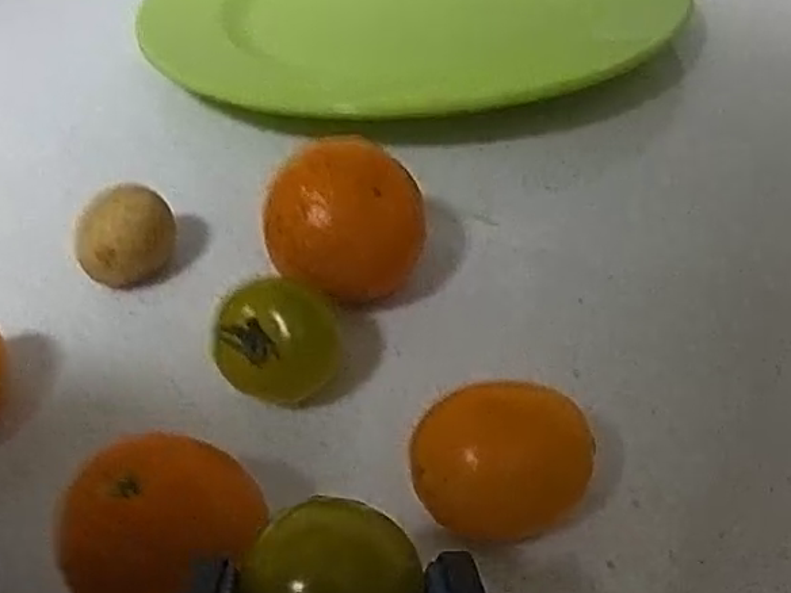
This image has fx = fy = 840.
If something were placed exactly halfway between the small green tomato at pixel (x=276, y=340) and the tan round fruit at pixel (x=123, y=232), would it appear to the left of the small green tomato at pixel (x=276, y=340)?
Yes.
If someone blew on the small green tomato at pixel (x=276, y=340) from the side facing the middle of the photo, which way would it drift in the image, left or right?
Left.
